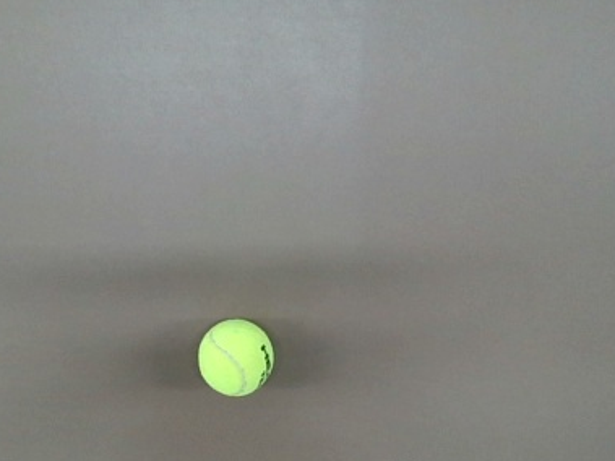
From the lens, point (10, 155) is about 0.522 m away.
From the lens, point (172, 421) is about 0.576 m away.
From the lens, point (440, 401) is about 0.598 m away.
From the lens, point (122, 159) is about 0.533 m away.
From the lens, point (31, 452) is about 0.567 m away.
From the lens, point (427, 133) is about 0.557 m away.
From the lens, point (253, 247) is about 0.557 m away.
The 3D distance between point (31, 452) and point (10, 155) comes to 0.279 m.
